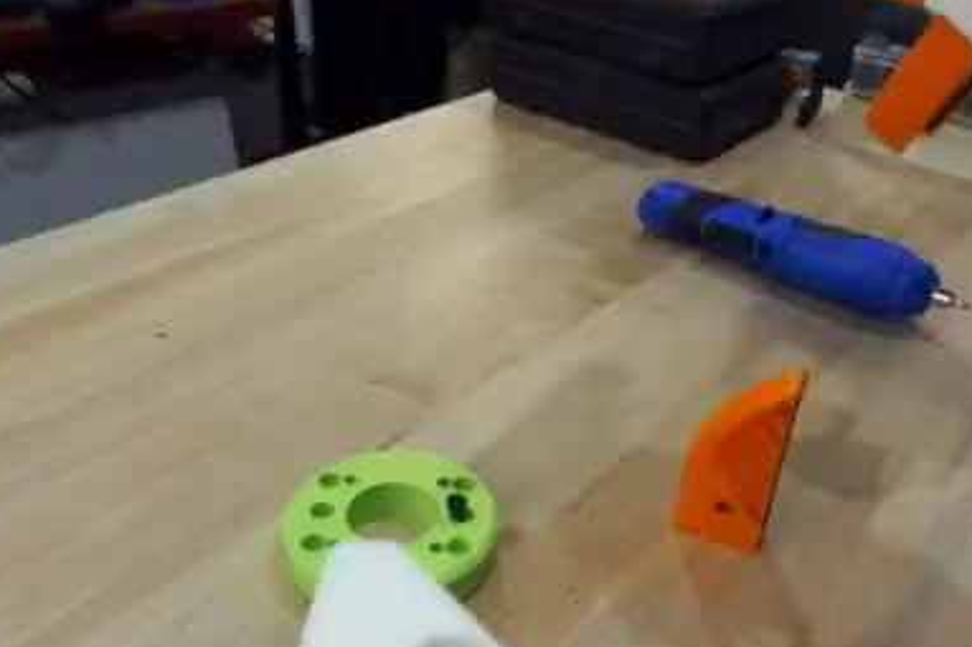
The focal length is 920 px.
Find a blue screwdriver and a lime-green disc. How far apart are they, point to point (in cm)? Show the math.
Blue screwdriver: at (859, 270), depth ≈ 57.2 cm
Lime-green disc: at (402, 496), depth ≈ 40.4 cm
Difference in the image plane ≈ 28.3 cm
Depth difference = 57.2 - 40.4 = 16.8 cm
Total distance = sqrt(difference in the image plane^2 + depth difference^2) = sqrt(28.3^2 + 16.8^2) = 32.9 cm
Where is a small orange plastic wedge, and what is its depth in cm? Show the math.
Pixel: (739, 445)
Edges: (693, 440), (780, 465)
Apparent size = sqrt((780 - 693)^2 + (465 - 440)^2) = 91 px
Actual size ≈ 3.8 cm
Distance from the camera = focal length * actual size / apparent size = 920 * 3.8 / 91 = 38.4 cm
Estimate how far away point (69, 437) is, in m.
0.438
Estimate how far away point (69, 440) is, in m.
0.438
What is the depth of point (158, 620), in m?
0.358
